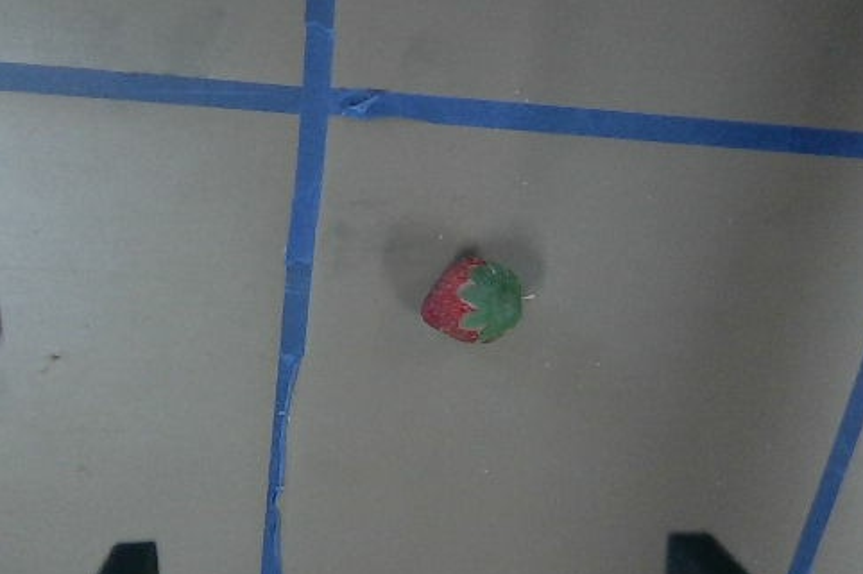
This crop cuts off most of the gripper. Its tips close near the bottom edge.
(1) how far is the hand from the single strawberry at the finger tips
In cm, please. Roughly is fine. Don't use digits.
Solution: fourteen centimetres
